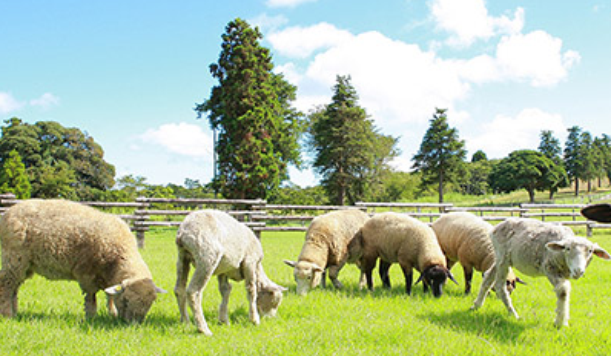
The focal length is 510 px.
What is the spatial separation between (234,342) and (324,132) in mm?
40865

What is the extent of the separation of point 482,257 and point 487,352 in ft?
12.7

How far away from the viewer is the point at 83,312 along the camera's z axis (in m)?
7.44

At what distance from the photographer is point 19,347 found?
5.52 meters

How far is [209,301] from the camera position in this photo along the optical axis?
8038mm

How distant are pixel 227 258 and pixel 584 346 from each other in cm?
425

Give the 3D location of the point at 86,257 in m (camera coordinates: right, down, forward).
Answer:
(-2.82, 1.02, 7.08)

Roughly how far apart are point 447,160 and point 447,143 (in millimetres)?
1886

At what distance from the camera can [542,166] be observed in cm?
7146

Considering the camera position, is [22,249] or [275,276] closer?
[22,249]

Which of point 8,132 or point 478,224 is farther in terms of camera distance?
point 8,132

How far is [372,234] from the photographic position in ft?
32.1

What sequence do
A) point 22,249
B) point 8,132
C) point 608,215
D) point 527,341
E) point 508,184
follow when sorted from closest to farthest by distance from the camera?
point 608,215 → point 527,341 → point 22,249 → point 8,132 → point 508,184

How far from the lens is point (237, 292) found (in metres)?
8.93

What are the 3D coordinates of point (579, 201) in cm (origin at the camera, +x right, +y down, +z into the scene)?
(3190, 283, 5591)

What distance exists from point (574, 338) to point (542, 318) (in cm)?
116

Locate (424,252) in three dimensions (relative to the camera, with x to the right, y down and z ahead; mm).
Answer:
(2146, 1329, 8960)

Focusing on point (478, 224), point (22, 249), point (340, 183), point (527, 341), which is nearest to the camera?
point (527, 341)

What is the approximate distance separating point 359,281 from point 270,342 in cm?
490

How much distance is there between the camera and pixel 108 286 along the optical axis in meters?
7.03

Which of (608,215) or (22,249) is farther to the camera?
(22,249)

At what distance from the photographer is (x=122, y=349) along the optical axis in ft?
17.6

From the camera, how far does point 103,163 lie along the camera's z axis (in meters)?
64.0
